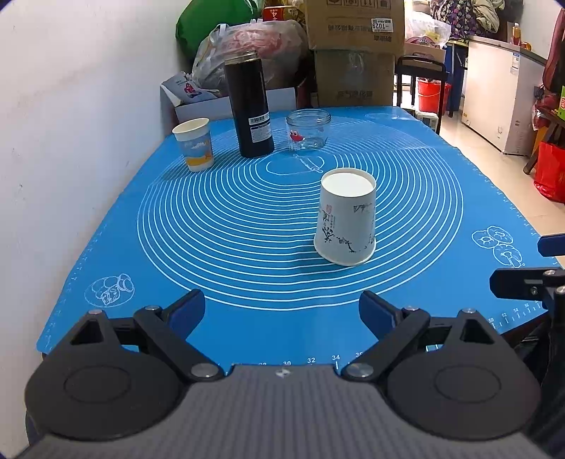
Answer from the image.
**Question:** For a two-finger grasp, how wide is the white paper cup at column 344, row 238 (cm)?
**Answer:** I'd say 5.4 centimetres.

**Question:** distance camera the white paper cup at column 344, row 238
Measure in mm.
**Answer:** It's roughly 244 millimetres from the lens.

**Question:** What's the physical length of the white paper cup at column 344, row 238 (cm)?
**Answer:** 9.7 centimetres or so.

